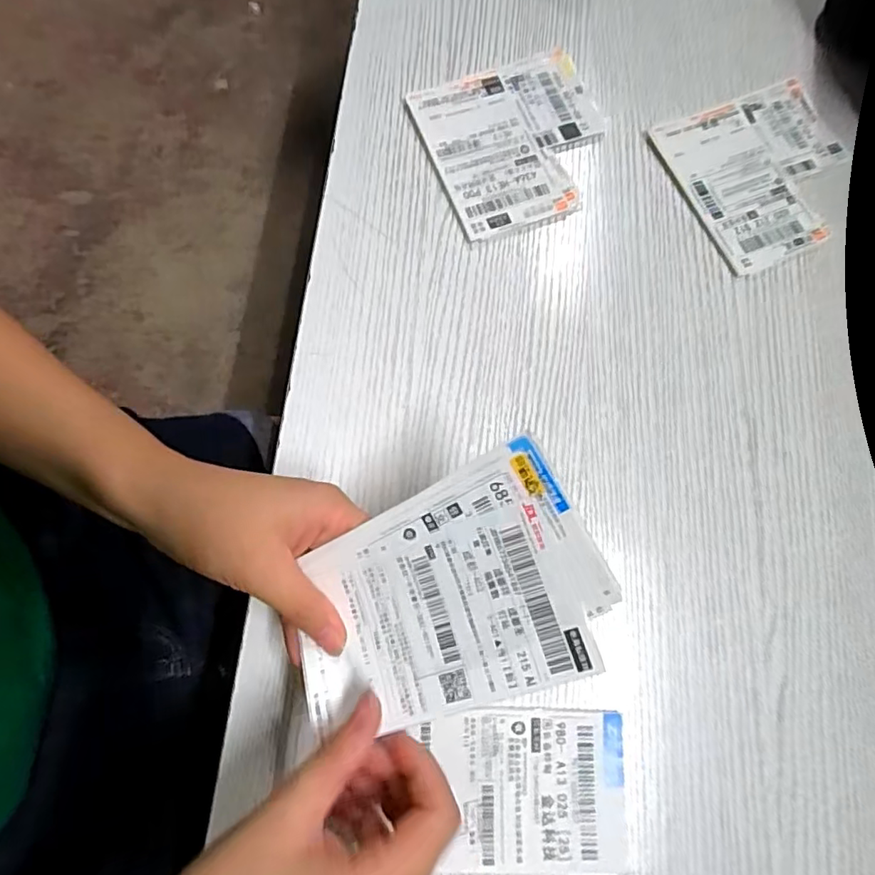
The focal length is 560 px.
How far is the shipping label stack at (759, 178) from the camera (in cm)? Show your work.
Edge pixels: (720, 104), (811, 247)
Real size ≈ 12.5 cm
Apparent size = √((811 - 720)² + (247 - 104)²) = 169 px
Depth = focal length · real size / apparent size = 560 · 12.5 / 169 = 41.4 cm
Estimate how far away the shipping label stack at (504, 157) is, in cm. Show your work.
Edge pixels: (433, 166), (603, 118)
Real size ≈ 13.0 cm
Apparent size = √((603 - 433)² + (166 - 118)²) = 177 px
Depth = focal length · real size / apparent size = 560 · 13.0 / 177 = 41.1 cm
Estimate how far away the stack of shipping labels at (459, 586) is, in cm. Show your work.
Edge pixels: (302, 674), (618, 584)
Real size ≈ 14.5 cm
Apparent size = √((618 - 302)² + (674 - 584)²) = 329 px
Depth = focal length · real size / apparent size = 560 · 14.5 / 329 = 24.7 cm
